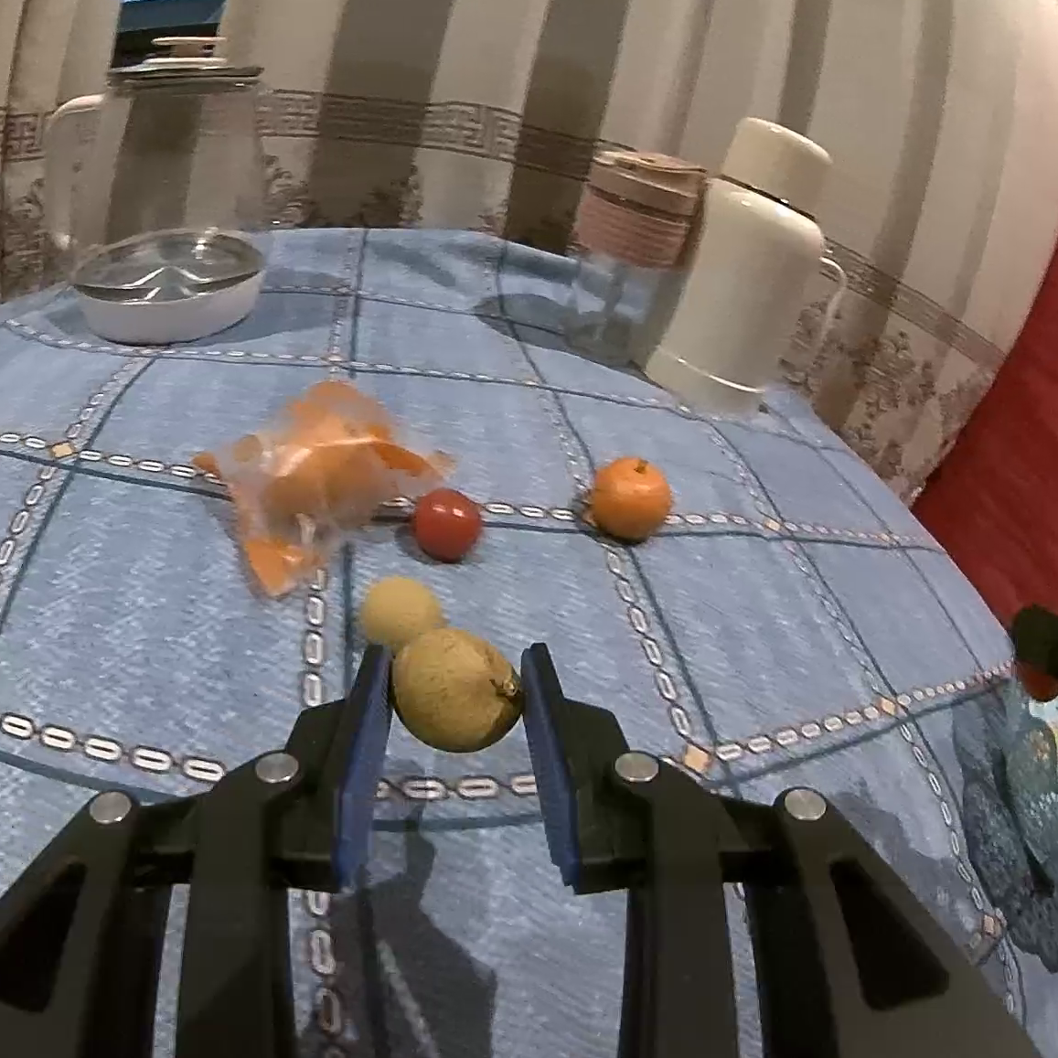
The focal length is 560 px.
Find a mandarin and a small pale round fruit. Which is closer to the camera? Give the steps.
Mandarin: at (632, 499), depth ≈ 24.7 cm
Small pale round fruit: at (403, 611), depth ≈ 17.8 cm
Comparison: 17.8 < 24.7
Answer: small pale round fruit
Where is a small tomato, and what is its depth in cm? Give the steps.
Pixel: (449, 524)
Edges: (428, 557), (461, 492)
Size in pixels = √((461 - 428)² + (557 - 492)²) = 73 px
Physical size ≈ 2.9 cm
Depth = focal length · physical size / size in pixels = 560 · 2.9 / 73 = 22.2 cm
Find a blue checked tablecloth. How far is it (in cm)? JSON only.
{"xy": [5, 554], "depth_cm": 16.5}
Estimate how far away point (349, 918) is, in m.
0.115
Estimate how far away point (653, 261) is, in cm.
37.9
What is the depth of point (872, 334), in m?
0.648
